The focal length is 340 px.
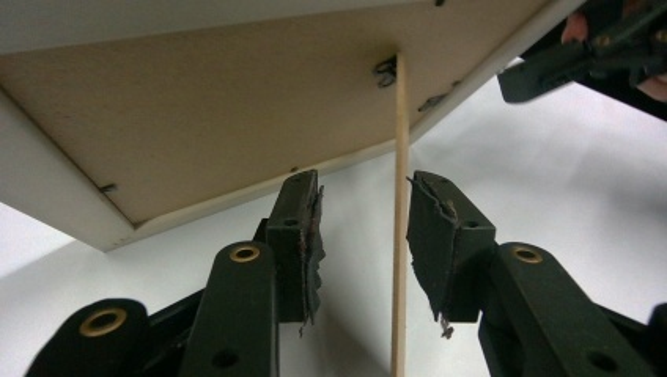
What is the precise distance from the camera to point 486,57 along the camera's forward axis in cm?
19.5

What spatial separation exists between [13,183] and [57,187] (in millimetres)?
30

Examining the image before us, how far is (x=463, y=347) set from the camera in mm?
202

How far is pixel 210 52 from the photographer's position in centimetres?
10.2

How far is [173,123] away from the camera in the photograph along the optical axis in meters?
0.13

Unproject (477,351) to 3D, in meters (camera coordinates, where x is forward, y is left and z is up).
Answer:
(0.202, -0.085, -0.097)

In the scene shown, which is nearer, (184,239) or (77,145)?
(77,145)

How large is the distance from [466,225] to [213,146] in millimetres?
120

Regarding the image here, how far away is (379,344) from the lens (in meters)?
0.20

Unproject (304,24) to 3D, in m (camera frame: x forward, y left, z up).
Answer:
(0.107, 0.009, 0.052)

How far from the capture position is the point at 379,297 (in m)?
0.22

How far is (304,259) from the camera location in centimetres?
7.9

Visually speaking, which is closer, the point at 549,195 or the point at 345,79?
the point at 345,79

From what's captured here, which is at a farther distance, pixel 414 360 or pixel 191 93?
pixel 414 360

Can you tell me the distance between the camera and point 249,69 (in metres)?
0.12

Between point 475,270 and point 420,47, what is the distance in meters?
0.11

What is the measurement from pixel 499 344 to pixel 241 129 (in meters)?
0.13

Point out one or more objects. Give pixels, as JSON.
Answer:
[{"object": "prop leg", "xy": [401, 236]}]
